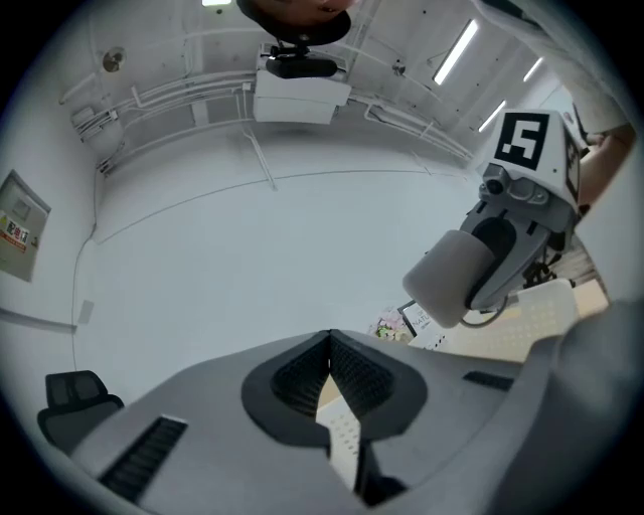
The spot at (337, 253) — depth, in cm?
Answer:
101.1cm
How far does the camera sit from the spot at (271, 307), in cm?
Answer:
78.2cm
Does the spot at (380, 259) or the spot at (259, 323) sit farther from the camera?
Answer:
the spot at (380, 259)
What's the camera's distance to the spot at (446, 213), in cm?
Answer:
169.2cm
